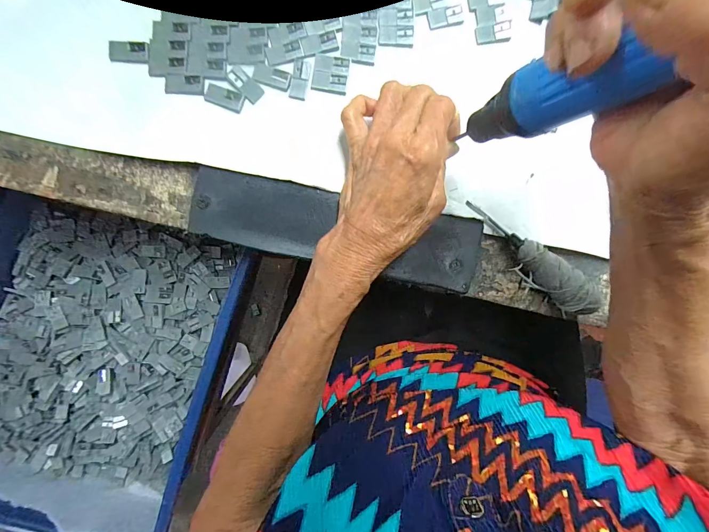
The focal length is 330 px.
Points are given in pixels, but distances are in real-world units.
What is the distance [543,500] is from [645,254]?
5.39 inches

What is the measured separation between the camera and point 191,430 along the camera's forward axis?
0.348 metres

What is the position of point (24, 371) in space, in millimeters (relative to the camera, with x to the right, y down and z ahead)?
(-379, 122, 380)

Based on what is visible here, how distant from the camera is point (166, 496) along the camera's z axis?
357 millimetres

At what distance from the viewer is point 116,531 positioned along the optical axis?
1.225 feet

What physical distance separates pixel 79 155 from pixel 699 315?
39.2 cm

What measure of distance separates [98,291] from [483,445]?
16.65 inches

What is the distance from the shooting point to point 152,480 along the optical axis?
0.411m

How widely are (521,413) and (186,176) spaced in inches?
11.71

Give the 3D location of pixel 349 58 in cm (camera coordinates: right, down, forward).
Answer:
(-0.4, -15.9, 25.4)

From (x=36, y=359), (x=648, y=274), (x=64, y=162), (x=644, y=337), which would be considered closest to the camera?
(x=648, y=274)

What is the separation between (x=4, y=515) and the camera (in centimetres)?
35.1

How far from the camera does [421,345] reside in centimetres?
34.2

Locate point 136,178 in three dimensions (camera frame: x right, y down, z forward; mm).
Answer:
(-162, -65, 245)

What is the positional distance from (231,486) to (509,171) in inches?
12.00

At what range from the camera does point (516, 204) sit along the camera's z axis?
0.864ft

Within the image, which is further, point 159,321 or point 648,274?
point 159,321

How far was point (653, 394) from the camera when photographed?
0.660ft

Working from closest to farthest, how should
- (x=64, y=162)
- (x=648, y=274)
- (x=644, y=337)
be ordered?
1. (x=648, y=274)
2. (x=644, y=337)
3. (x=64, y=162)

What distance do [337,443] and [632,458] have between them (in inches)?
7.43

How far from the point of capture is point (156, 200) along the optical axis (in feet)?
0.804

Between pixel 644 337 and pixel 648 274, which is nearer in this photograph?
pixel 648 274

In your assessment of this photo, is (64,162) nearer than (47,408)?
Yes
